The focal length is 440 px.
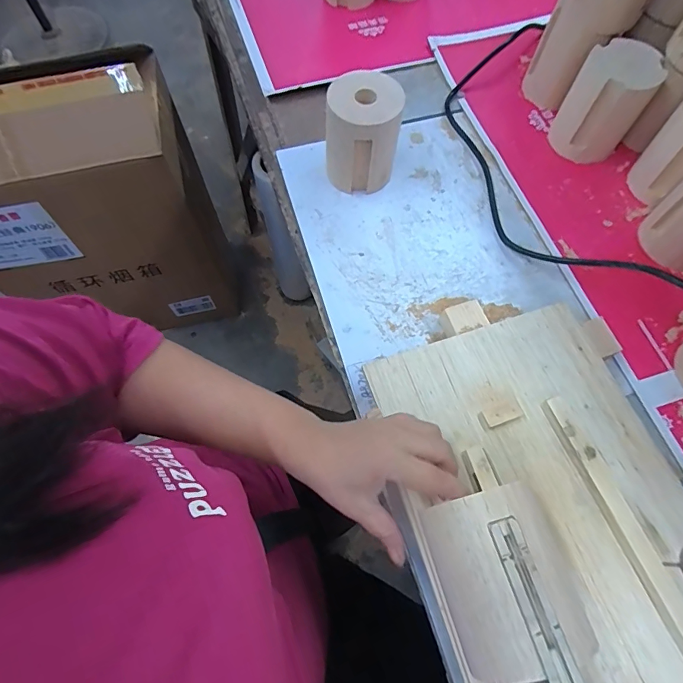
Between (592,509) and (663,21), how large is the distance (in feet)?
1.72

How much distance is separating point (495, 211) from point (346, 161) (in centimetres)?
18.1

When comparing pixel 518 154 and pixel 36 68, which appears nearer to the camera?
pixel 518 154

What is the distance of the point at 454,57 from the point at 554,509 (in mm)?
598

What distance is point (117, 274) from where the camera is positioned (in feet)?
3.02

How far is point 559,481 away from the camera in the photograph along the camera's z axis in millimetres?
368

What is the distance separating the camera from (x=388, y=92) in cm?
45.0

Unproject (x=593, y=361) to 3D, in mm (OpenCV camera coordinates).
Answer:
(231, 19, 411)

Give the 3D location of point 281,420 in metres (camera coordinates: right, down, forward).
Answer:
(-0.046, 0.060, 0.332)

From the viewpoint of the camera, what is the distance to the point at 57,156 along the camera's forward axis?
0.66m

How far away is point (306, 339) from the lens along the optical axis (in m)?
1.19

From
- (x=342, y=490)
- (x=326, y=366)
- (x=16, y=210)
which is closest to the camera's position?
(x=342, y=490)

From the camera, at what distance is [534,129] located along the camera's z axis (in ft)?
1.89

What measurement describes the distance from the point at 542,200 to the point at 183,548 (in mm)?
523

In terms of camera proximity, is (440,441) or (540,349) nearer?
(440,441)

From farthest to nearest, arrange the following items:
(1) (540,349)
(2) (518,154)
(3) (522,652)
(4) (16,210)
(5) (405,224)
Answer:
(4) (16,210)
(2) (518,154)
(5) (405,224)
(1) (540,349)
(3) (522,652)

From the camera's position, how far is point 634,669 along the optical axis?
0.32 meters

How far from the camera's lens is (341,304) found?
463mm

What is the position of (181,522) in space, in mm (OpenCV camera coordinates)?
(-78, 89, 211)

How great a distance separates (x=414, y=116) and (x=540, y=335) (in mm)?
339

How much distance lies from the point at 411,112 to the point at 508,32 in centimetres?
21.0

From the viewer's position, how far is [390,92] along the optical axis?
1.473ft
